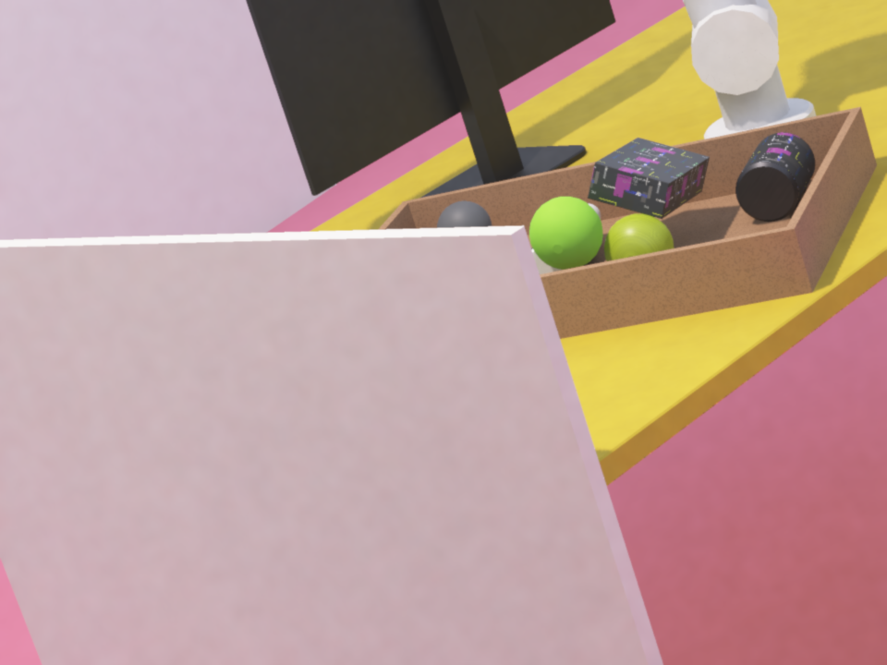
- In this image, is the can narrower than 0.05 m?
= no
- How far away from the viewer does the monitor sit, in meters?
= 3.9
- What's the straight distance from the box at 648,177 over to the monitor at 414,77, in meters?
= 0.6
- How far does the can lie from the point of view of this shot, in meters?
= 3.4
